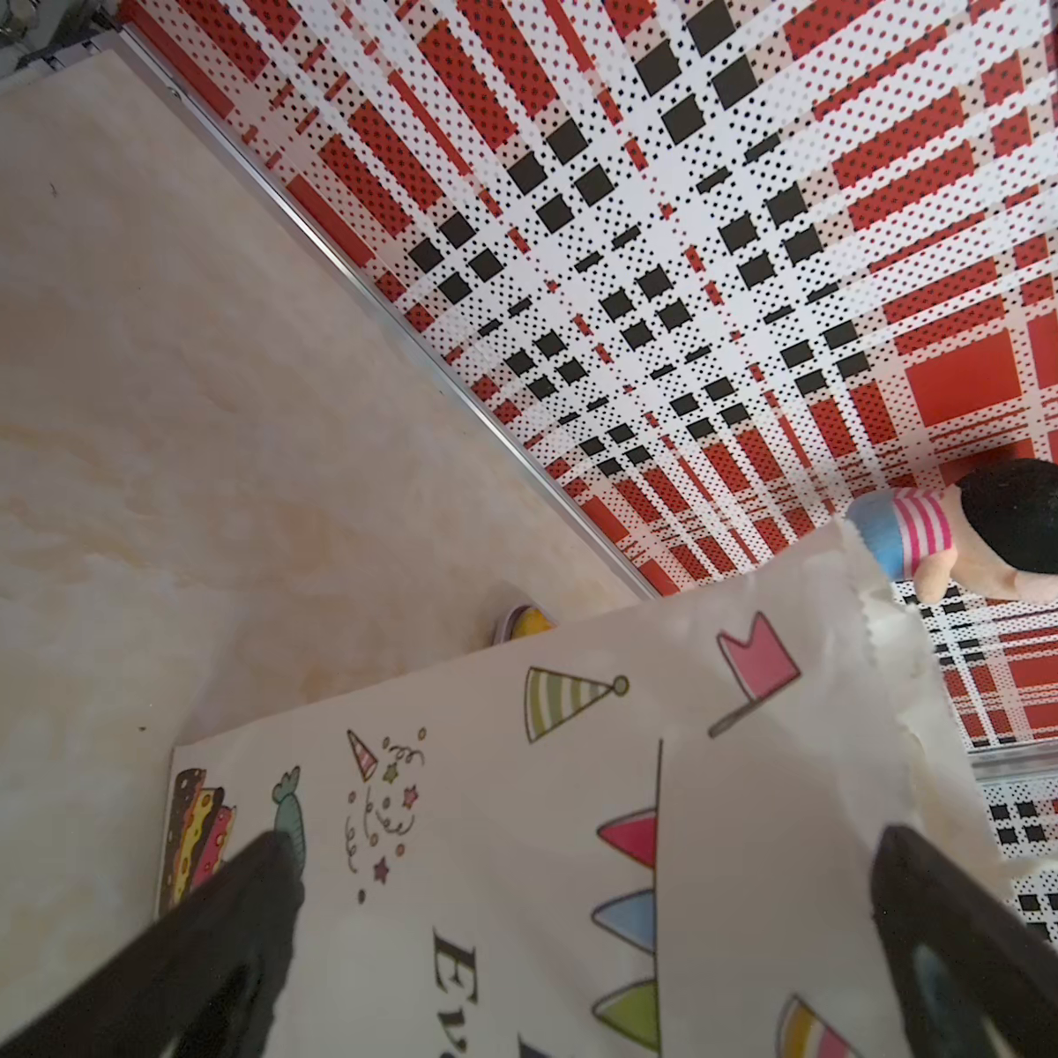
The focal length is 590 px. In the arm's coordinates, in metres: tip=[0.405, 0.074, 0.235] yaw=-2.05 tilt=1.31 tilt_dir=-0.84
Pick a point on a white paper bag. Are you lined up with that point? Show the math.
White paper bag: at (583, 821)
Where the gripper would land if it went straight down: (52, 940)
Gap right in the image ≈ 0.026 m
Gap up in the image ≈ 0.012 m
Image right, in the arm's axes = (cos(yaw), sin(yaw)) = (cos(-2.05), sin(-2.05)) = (-0.461, -0.887)
Image up, in the arm's axes = (-sin(yaw), cos(yaw)) = (0.887, -0.461)
Move = gap right × image right + gap up × image up = 0.026 × (-0.461, -0.887) + 0.012 × (0.887, -0.461) = (-0.001, -0.029) m
Target = tip + move = (0.405, 0.074) + (-0.001, -0.029) = (0.404, 0.045) m
Length of the move = √((-0.001)² + (-0.029)²) = 0.029 m
Lined up (within 0.02 m)? 0.029 ≥ 0.02, so no
